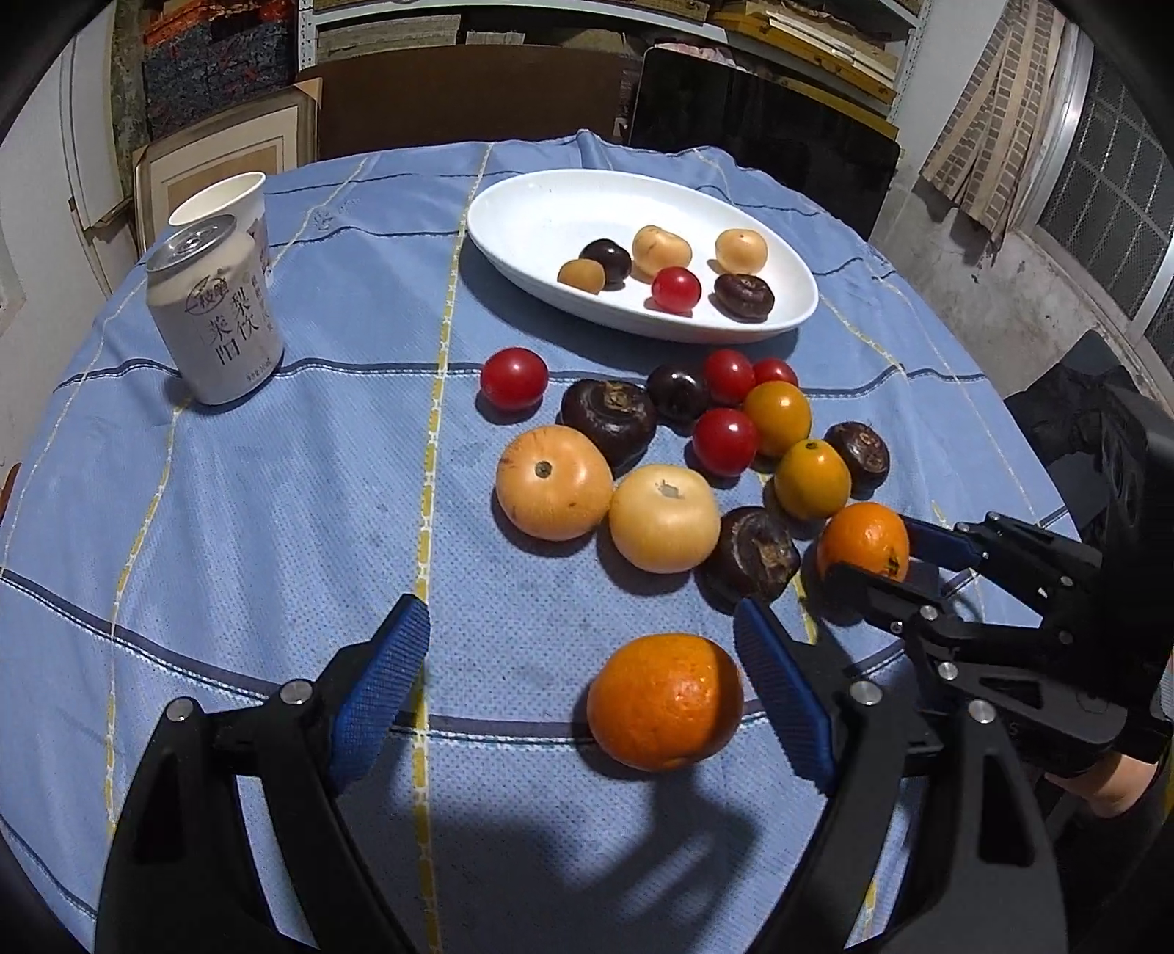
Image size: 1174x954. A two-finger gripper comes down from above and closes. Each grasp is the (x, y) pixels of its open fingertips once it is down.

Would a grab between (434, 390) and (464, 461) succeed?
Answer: No

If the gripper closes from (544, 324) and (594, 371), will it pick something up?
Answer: No

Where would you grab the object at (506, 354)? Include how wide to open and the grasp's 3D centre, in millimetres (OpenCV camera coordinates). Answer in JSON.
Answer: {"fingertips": [[459, 393], [567, 396]], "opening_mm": 51, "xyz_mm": [-31, -42, 205]}

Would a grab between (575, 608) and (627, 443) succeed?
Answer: Yes

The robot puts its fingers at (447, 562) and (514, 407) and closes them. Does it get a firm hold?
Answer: No

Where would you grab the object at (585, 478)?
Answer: [[582, 577], [618, 463]]

